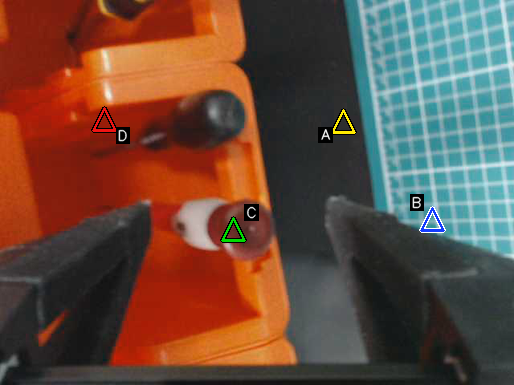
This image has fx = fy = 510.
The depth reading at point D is 7.8 inches.
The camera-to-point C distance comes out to 6.1 inches.
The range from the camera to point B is 12.0 inches.
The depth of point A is 13.2 inches.
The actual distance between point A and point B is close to 3.3 inches.
